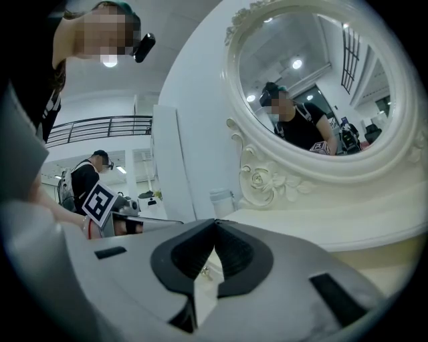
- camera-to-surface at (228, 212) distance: 0.366m
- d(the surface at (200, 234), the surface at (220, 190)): 0.300m
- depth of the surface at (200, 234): 0.079m
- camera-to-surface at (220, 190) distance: 0.376m
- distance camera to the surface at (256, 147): 0.272m
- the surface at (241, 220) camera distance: 0.267m
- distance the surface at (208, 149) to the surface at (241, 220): 0.430m
